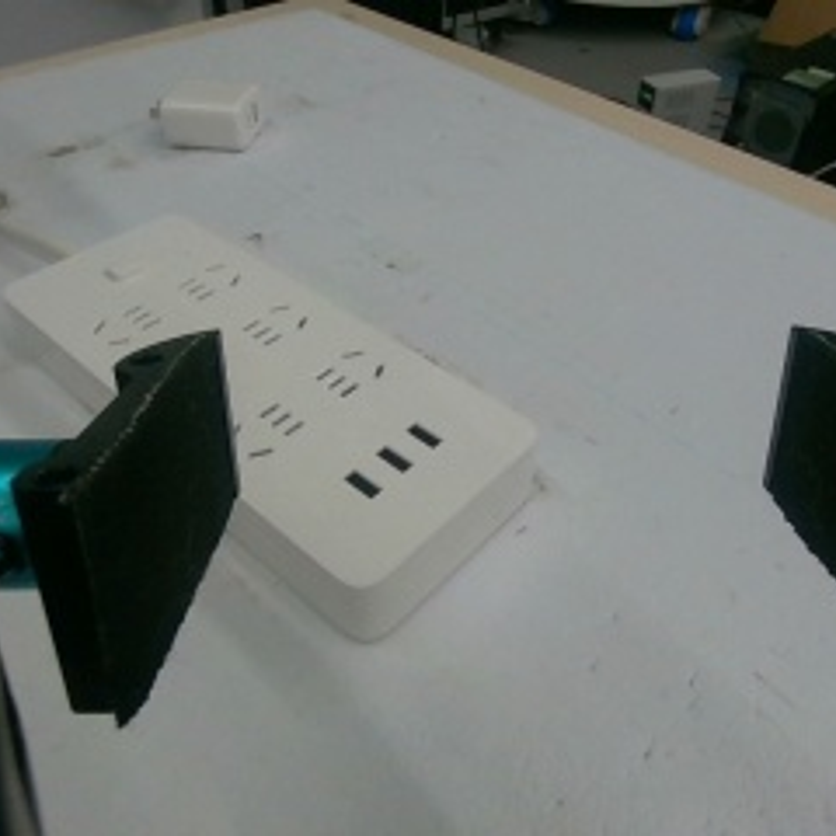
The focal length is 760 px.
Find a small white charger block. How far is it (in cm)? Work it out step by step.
Pixel: (210, 113)
Endpoints: (155, 114), (259, 114)
Span in the image = 259 − 155 = 104 px
True span ≈ 6.1 cm
Depth = focal length × true span ÷ span in the image = 760 × 6.1 ÷ 104 = 44.6 cm
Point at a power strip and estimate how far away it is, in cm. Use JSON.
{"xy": [384, 454], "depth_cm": 23.8}
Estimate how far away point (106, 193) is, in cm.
42.0
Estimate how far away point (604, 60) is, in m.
2.357
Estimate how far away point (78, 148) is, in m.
0.459
